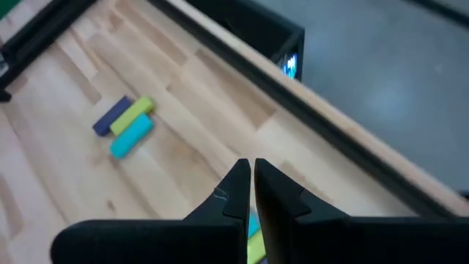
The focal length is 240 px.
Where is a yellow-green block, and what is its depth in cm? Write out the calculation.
Position in the image: (142, 106)
Endpoints: (111, 130), (151, 99)
Size in the image = √((151 - 111)² + (130 - 99)²) = 51 px
Physical size ≈ 7.8 cm
Distance from the camera = focal length · physical size / size in the image = 240 · 7.8 / 51 = 36.7 cm
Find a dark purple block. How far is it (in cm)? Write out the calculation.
Position in the image: (101, 127)
Endpoints: (96, 133), (130, 100)
Size in the image = √((130 - 96)² + (133 - 100)²) = 47 px
Physical size ≈ 7.5 cm
Distance from the camera = focal length · physical size / size in the image = 240 · 7.5 / 47 = 38.3 cm
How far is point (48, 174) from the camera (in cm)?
39.5
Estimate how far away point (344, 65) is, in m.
1.213
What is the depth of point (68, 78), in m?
0.452
